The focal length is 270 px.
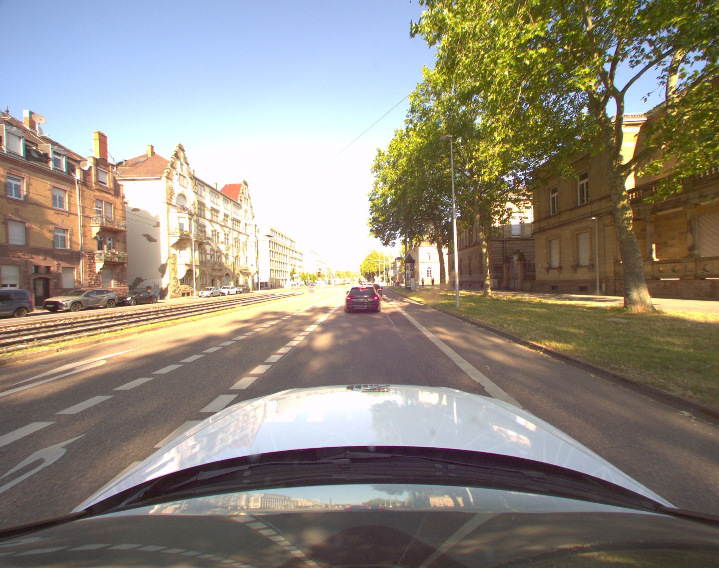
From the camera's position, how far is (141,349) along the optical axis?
6405 millimetres

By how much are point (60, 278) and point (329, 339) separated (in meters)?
30.1

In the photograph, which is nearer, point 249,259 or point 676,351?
point 676,351

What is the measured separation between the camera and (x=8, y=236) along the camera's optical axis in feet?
65.6

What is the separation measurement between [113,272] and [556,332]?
123 ft

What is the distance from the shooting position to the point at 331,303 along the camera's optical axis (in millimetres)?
19525

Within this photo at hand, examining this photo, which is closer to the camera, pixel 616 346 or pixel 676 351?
pixel 676 351

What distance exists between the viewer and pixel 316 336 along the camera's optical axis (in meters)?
7.82

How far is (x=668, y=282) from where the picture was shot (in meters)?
12.3

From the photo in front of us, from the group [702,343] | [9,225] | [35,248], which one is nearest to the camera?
[702,343]

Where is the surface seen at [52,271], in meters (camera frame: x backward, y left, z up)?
(-22.76, 26.43, 0.90)

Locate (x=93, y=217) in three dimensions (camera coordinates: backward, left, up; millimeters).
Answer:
(-25852, 26034, 6203)

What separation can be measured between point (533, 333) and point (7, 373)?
10.7 meters

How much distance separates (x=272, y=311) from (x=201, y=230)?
37.6 m

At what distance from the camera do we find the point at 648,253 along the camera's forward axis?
1323 cm

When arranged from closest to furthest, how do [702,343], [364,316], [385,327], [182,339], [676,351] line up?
[676,351]
[702,343]
[182,339]
[385,327]
[364,316]

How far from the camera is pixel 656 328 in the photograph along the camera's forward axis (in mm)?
6393

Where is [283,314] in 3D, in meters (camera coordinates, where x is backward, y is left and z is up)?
(-13.53, 4.06, -1.59)

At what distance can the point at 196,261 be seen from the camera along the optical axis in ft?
131

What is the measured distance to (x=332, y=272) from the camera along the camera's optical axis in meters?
58.0

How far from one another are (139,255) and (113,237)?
27.2 ft

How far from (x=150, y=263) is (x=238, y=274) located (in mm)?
20590
